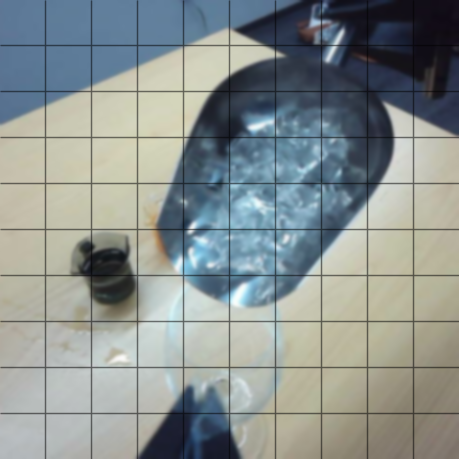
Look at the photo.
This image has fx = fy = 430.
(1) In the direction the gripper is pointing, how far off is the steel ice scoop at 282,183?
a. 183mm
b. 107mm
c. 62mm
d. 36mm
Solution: a
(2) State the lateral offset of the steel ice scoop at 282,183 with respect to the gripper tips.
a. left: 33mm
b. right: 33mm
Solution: b
